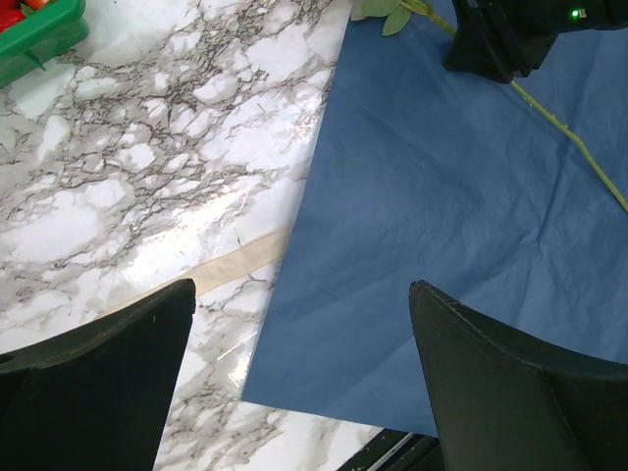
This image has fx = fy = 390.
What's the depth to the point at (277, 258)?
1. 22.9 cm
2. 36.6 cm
2
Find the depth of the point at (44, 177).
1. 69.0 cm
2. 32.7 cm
2
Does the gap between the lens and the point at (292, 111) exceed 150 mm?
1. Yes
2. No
1
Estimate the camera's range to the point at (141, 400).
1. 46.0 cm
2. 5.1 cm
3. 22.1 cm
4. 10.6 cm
4
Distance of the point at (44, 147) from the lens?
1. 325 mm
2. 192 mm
1
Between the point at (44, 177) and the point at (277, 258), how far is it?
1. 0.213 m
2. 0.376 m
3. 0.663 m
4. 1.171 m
1
